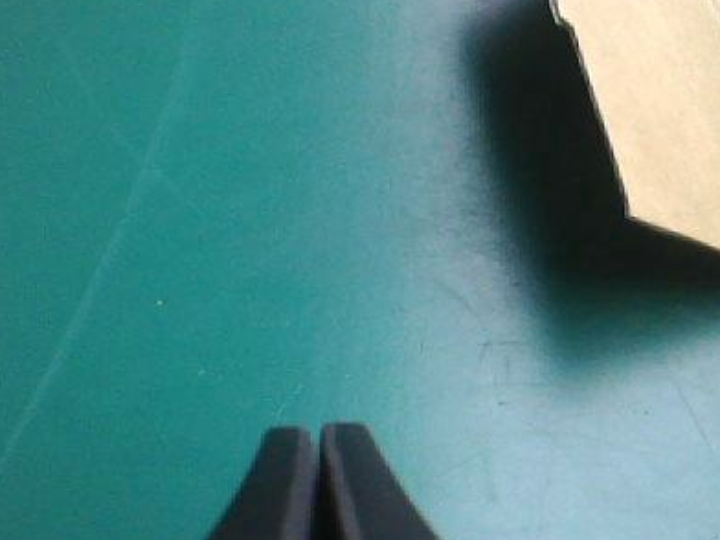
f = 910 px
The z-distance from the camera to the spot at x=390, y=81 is 0.34 metres.
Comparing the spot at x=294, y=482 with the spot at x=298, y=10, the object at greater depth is the spot at x=298, y=10.
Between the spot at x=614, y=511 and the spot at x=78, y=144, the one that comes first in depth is the spot at x=614, y=511.
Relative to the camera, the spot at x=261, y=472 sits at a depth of 0.10 metres.
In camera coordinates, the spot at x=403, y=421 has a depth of 0.28 metres.
